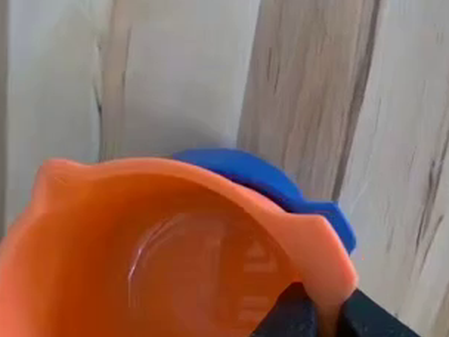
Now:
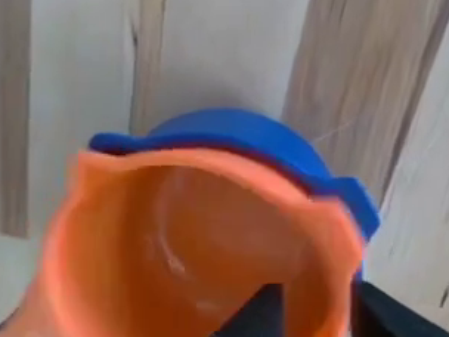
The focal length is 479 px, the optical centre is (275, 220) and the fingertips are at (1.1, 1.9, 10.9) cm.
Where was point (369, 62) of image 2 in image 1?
[305, 116]
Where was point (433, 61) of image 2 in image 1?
[358, 113]
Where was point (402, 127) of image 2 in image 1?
[338, 173]
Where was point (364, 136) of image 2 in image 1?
[306, 181]
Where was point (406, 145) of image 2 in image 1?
[343, 188]
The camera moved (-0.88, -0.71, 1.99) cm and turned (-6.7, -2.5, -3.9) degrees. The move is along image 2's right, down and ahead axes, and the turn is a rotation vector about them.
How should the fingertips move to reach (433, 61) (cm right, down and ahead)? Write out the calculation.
Match in image 1: (358, 113)
Lens distortion: small
Corrected for the turn = (358, 113) rotated by (6.7, 2.5, 3.9) degrees = (392, 58)
Disparity in x = 392 - 433 = -41 px
Pixels from centre = 392 - 275 = 117 px
Depth = (focal length * move right - pixels from centre * move ahead) / disparity = (479 * (-0.88) - 117 * 1.99) / (-41) = (-421.52 - 232.83) / (-41) = -654.35 / (-41) = 16.0 cm
Right of the camera = (x - centre x) * depth / focal length = (433 - 275) * 16.0 / 479 = 5.3 cm
Down from the camera = (y - centre y) * depth / focal length = (61 - 220) * 16.0 / 479 = -5.3 cm
Offset = (right, down, depth) - fingertips = (5.3, -5.3, 16.0) - (1.1, 1.9, 10.9) = (4.2, -7.2, 5.1) cm
Between the fingers? no
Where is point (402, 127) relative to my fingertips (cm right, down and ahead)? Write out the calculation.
Match in image 1: (338, 173)
Lens distortion: small
Corrected for the turn = (338, 173) rotated by (6.7, 2.5, 3.9) degrees = (366, 120)
Disparity in x = 366 - 402 = -36 px
Pixels from centre = 366 - 275 = 91 px
Depth = (focal length * move right - pixels from centre * move ahead) / disparity = (479 * (-0.88) - 91 * 1.99) / (-36) = (-421.52 - 181.09) / (-36) = -602.61 / (-36) = 16.7 cm
Right of the camera = (x - centre x) * depth / focal length = (402 - 275) * 16.7 / 479 = 4.4 cm
Down from the camera = (y - centre y) * depth / focal length = (127 - 220) * 16.7 / 479 = -3.2 cm
Offset = (right, down, depth) - fingertips = (4.4, -3.2, 16.7) - (1.1, 1.9, 10.9) = (3.3, -5.1, 5.8) cm
Between the fingers? no
